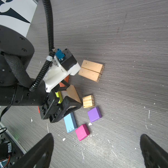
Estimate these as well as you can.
<question>Please report the left/right offset of the magenta cube near x=82, y=132 from the gripper. Tell me briefly.</question>
<answer>37 mm left, approximately.</answer>
<question>How far should I advance the hand so its fingertips are level with the magenta cube near x=82, y=132? Tell me briefly.</question>
<answer>Something like 111 mm.</answer>
